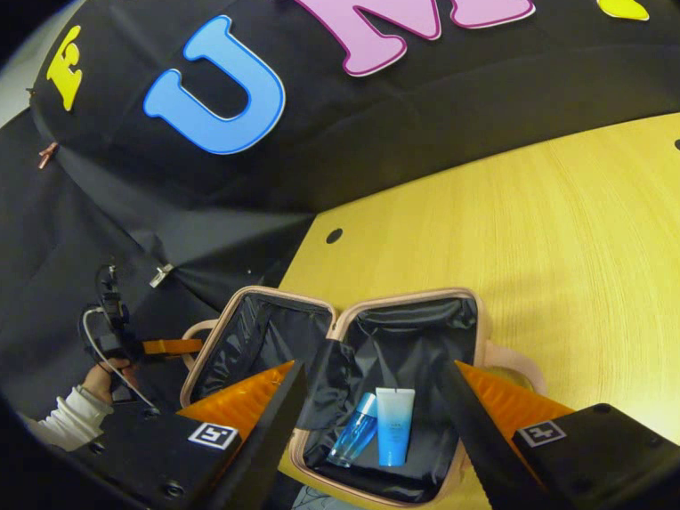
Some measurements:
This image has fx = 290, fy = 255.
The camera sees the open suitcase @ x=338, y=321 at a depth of 436 mm.
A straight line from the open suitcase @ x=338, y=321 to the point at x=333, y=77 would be 480 mm long.
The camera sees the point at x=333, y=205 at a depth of 773 mm.
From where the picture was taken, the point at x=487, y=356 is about 287 mm away.
